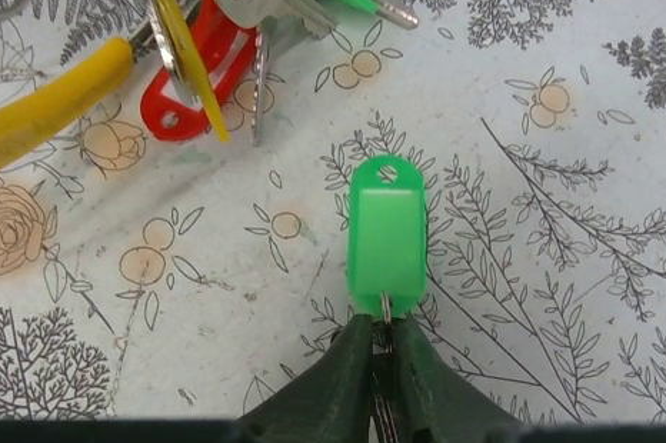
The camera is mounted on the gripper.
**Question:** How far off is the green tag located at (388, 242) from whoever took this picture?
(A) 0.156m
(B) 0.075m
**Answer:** A

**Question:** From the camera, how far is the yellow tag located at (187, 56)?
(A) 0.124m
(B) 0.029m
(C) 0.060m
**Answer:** A

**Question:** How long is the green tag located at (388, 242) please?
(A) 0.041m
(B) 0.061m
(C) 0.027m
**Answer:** A

